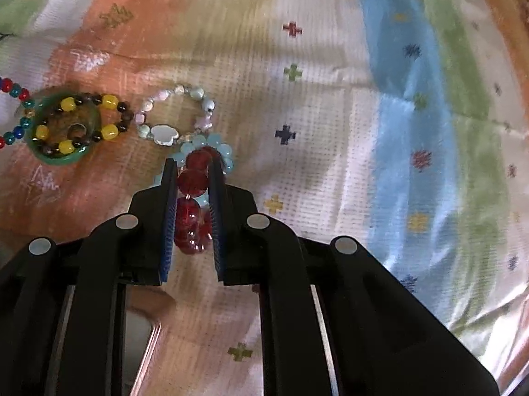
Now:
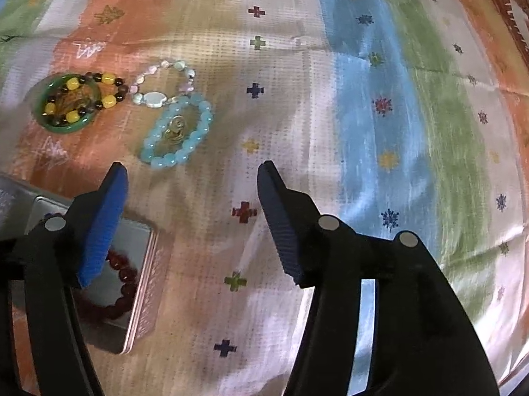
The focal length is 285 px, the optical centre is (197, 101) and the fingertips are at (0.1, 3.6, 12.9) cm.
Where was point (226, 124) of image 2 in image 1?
[247, 175]
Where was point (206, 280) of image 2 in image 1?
[209, 348]
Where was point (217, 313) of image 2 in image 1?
[216, 379]
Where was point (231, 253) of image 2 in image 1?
[239, 324]
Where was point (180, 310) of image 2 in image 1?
[178, 373]
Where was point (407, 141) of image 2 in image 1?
[440, 202]
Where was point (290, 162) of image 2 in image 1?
[315, 225]
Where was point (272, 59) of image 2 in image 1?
[308, 95]
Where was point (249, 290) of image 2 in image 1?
[253, 361]
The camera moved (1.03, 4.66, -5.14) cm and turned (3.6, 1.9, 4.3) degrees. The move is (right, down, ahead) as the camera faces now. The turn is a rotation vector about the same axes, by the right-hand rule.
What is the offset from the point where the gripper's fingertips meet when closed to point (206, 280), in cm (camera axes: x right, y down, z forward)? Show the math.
In image 1: (209, 348)
Lens distortion: too large to triangulate
Depth ≈ 18.6 cm
Right of the camera ≈ 0.7 cm
Down from the camera ≈ 13.7 cm
Offset = (right, down, depth) − fingertips = (0.7, 13.7, 18.6) − (0.1, 3.6, 12.9) = (0.6, 10.1, 5.7) cm
Would the fingertips close on that exact spot? no
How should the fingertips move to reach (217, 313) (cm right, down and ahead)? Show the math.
In image 1: (216, 379)
Lens distortion: too large to triangulate
Depth ≈ 16.8 cm
Right of the camera ≈ 1.5 cm
Down from the camera ≈ 15.8 cm
Offset = (right, down, depth) − fingertips = (1.5, 15.8, 16.8) − (0.1, 3.6, 12.9) = (1.4, 12.2, 3.9) cm
Would the fingertips close on that exact spot? no
